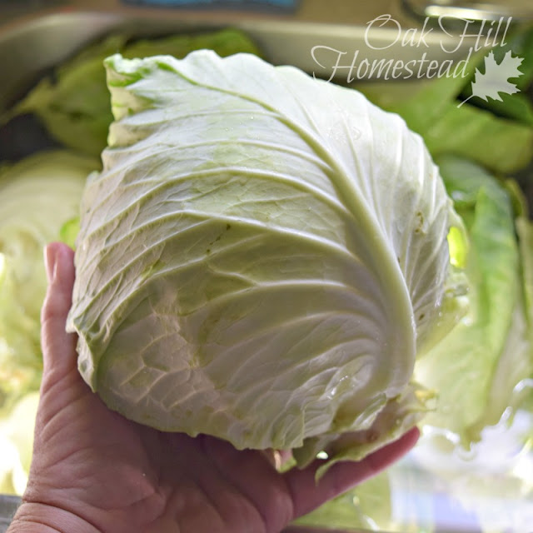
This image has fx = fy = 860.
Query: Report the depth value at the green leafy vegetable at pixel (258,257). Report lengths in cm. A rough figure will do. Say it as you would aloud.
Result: thirty-four centimetres
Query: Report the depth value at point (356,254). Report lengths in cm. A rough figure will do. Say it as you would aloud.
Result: thirty-four centimetres
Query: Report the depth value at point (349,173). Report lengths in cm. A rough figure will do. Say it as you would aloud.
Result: thirty-five centimetres
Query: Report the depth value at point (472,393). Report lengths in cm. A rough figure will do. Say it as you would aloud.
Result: forty-eight centimetres
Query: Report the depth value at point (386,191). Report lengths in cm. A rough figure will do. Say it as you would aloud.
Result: thirty-five centimetres
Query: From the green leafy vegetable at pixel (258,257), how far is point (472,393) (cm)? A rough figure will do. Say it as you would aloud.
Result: twenty centimetres
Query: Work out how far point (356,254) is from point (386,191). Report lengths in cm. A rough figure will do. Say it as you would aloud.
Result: three centimetres
